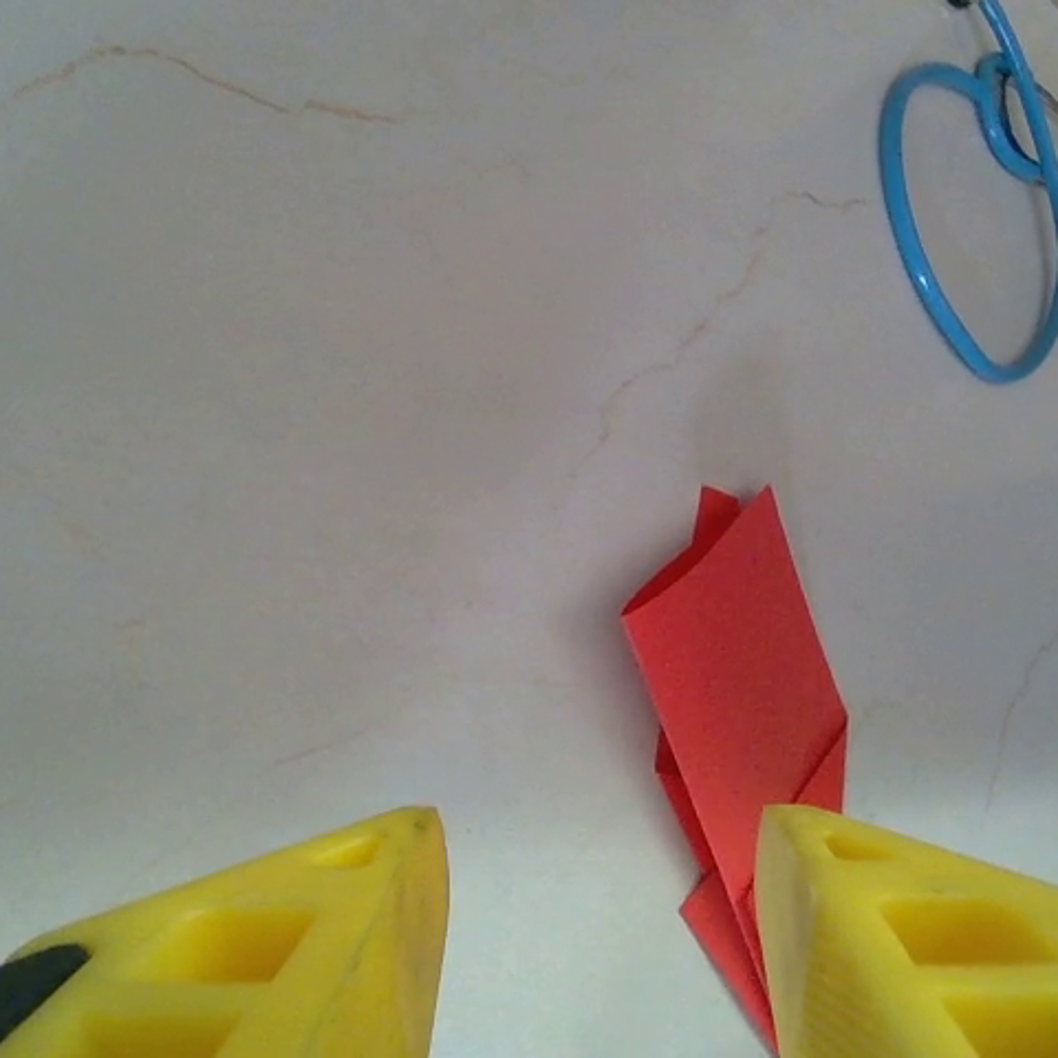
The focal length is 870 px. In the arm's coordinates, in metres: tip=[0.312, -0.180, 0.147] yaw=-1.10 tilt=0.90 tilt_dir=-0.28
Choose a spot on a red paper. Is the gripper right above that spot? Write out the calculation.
Red paper: pixel (741, 662)
Where the gripper would land: (220, 760)
Offset right in the image ~ 0.168 m
Offset up in the image ~ 0.021 m
Image right, in the arm's axes = (cos(yaw), sin(yaw)) = (cos(-1.10), sin(-1.10)) = (0.454, -0.891)
Image up, in the arm's axes = (-sin(yaw), cos(yaw)) = (0.891, 0.454)
Move = offset right * image right + offset up * image up = 0.168 * (0.454, -0.891) + 0.021 * (0.891, 0.454) = (0.095, -0.140) m
New position = tip + move = (0.312, -0.180) + (0.095, -0.140) = (0.407, -0.320) m
Distance to move = sqrt(0.095**2 + (-0.140)**2) = 0.169 m
Lined up (within 0.02 m)? 0.169 >= 0.02, so no
